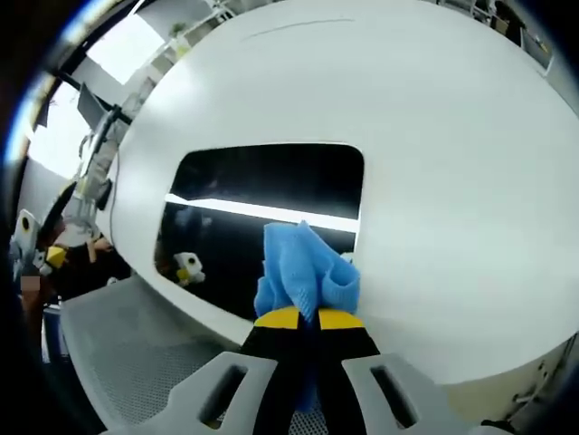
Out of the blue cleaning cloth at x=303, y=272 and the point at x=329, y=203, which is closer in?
blue cleaning cloth at x=303, y=272
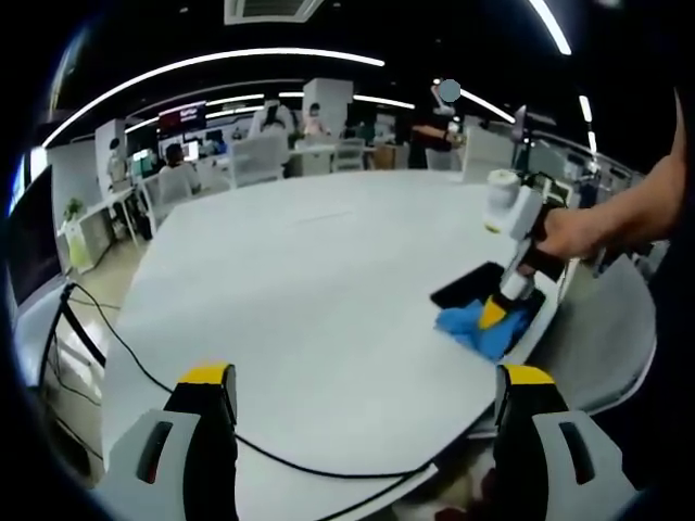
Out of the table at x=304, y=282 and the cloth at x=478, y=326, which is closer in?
cloth
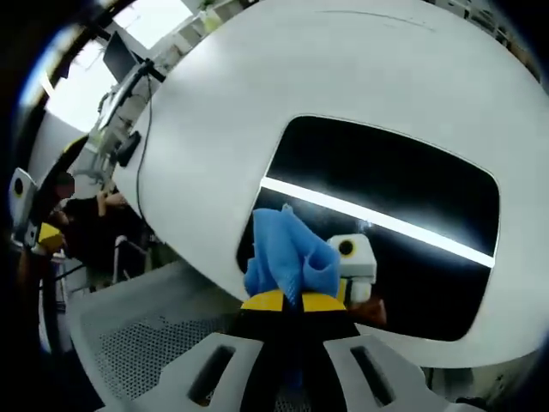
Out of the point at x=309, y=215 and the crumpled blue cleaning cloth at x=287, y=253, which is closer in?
crumpled blue cleaning cloth at x=287, y=253
